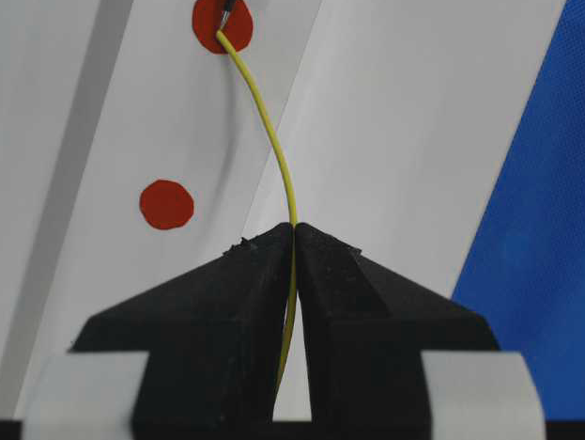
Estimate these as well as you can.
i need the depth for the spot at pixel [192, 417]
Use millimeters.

61

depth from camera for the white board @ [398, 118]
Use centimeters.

22.0

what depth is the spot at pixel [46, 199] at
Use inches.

8.1

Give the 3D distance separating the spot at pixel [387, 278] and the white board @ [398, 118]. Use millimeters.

127

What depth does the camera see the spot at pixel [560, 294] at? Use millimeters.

243

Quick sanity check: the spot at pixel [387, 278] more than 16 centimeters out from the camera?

no

